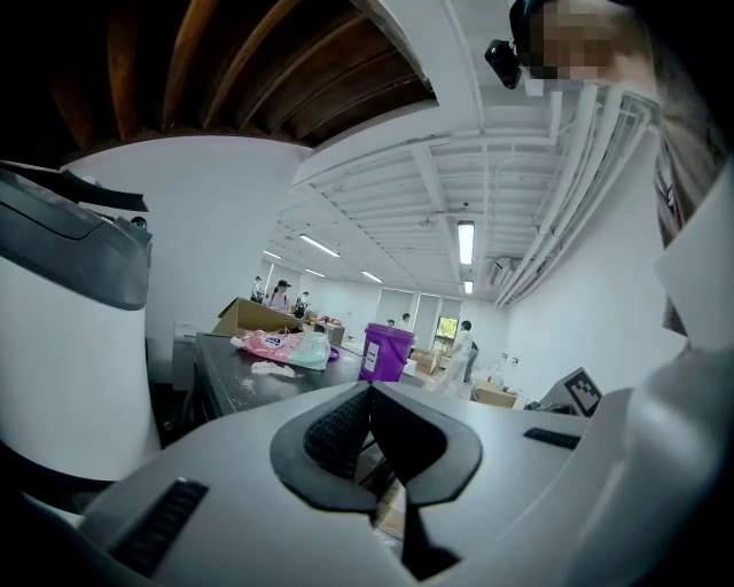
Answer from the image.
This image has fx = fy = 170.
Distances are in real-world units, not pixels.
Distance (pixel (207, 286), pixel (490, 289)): 527cm
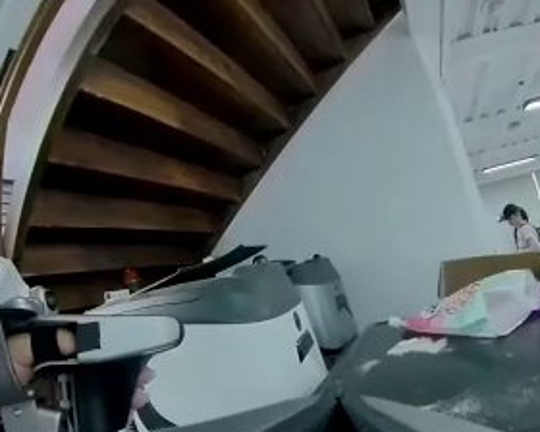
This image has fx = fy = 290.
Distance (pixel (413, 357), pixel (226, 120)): 150cm
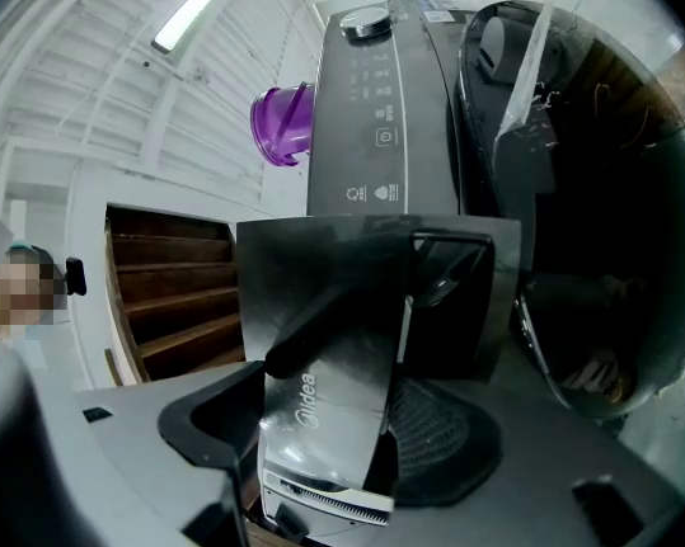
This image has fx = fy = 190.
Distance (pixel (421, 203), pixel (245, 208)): 222cm
